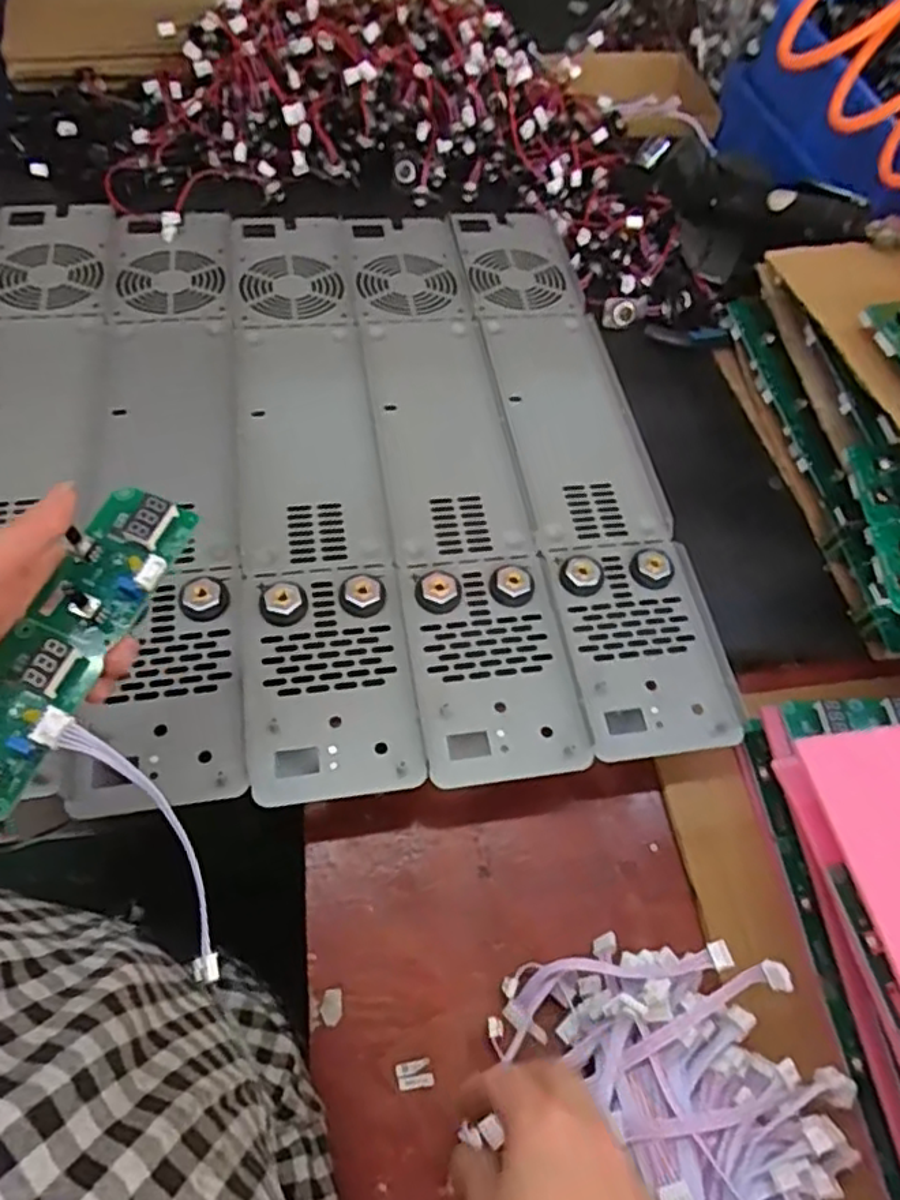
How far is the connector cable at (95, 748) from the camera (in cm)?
32.1
